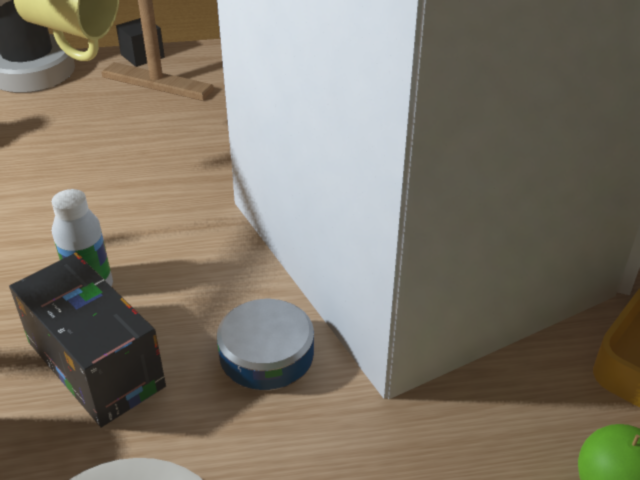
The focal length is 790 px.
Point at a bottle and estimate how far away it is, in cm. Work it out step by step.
Position in the image: (79, 231)
Edge pixels: (55, 245), (101, 234)
Size in pixels = √((101 - 55)² + (245 - 234)²) = 47 px
Real size ≈ 4.3 cm
Distance from the camera = focal length · real size / size in pixels = 790 · 4.3 / 47 = 72.3 cm
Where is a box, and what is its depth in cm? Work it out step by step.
Position in the image: (90, 337)
Edge pixels: (37, 271), (145, 399)
Size in pixels = √((145 - 37)² + (399 - 271)²) = 167 px
Real size ≈ 14.7 cm
Distance from the camera = focal length · real size / size in pixels = 790 · 14.7 / 167 = 69.5 cm
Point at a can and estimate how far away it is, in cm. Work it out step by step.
Position in the image: (265, 344)
Edge pixels: (218, 345), (313, 345)
Size in pixels = 313 - 218 = 95 px
Real size ≈ 8.2 cm
Distance from the camera = focal length · real size / size in pixels = 790 · 8.2 / 95 = 68.2 cm
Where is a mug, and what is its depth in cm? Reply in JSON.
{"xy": [68, 20], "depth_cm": 79.4}
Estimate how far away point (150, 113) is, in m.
1.033
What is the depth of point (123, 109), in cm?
104.1
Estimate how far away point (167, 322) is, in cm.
74.8
